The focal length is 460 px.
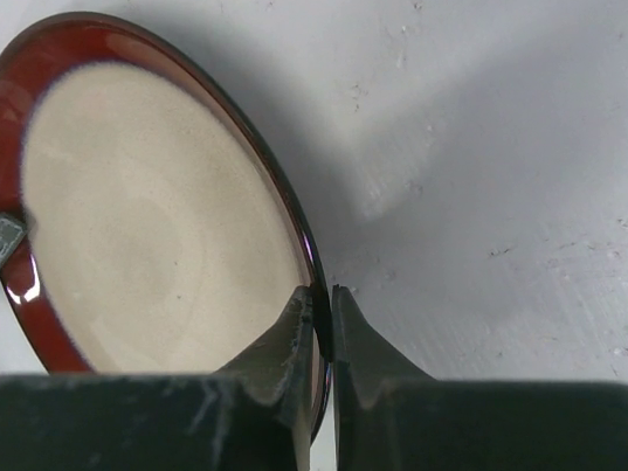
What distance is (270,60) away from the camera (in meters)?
0.151

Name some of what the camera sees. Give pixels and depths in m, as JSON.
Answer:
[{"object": "plate", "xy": [152, 228], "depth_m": 0.193}]

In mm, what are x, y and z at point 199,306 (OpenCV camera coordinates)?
(-48, 30, 193)

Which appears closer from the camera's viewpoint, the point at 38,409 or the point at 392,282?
the point at 38,409

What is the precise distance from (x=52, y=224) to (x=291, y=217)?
151 millimetres

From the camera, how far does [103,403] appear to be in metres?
0.033

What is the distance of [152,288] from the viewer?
8.06 inches

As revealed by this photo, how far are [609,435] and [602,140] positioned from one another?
10.5 centimetres

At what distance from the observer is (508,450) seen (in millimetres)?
30

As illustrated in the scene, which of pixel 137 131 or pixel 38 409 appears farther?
pixel 137 131

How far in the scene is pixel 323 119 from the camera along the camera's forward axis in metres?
0.149

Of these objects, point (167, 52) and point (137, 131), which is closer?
point (167, 52)

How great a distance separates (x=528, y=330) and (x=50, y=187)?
0.704ft

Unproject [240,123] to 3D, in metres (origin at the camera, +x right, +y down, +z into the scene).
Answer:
(-0.023, -0.035, 0.145)

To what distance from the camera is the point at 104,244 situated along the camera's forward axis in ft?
0.698

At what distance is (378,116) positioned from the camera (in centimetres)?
14.0

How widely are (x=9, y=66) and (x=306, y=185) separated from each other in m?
0.134

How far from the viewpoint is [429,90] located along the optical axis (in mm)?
130
